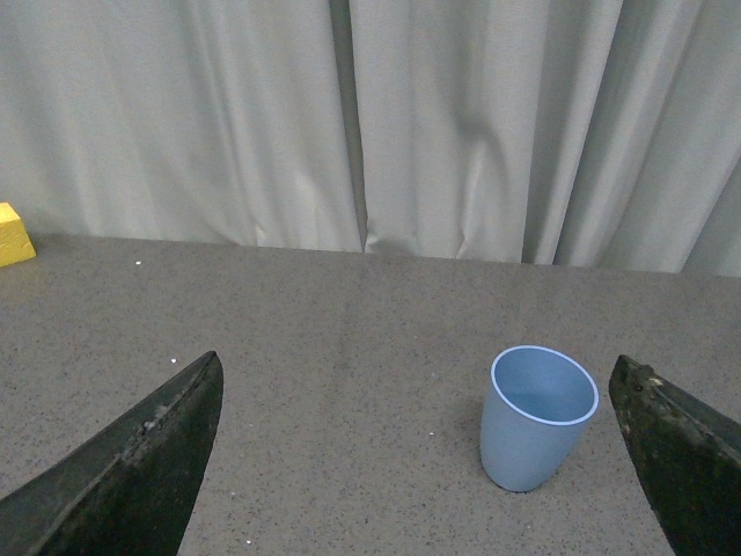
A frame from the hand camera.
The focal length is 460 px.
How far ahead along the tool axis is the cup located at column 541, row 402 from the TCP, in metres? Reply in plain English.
The forward offset of the cup located at column 541, row 402 from the gripper's fingertips along the gripper's pointing direction is 0.201 m.
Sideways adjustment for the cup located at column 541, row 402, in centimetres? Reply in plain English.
The off-center distance of the cup located at column 541, row 402 from the gripper centerline is 13.1 cm to the right.
